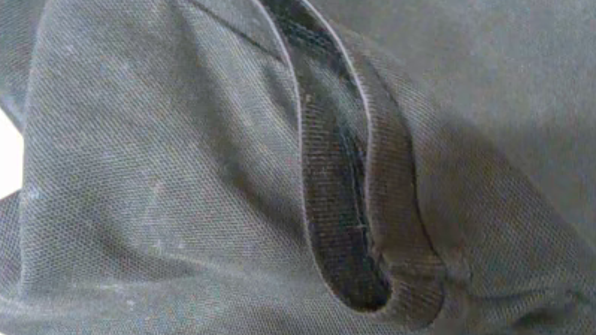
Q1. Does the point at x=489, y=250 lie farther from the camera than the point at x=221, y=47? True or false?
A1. false

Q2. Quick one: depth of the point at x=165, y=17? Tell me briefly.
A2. The point at x=165, y=17 sits about 13.6 centimetres away.

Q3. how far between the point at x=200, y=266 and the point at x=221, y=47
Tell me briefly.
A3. Straight line: 6.0 centimetres.

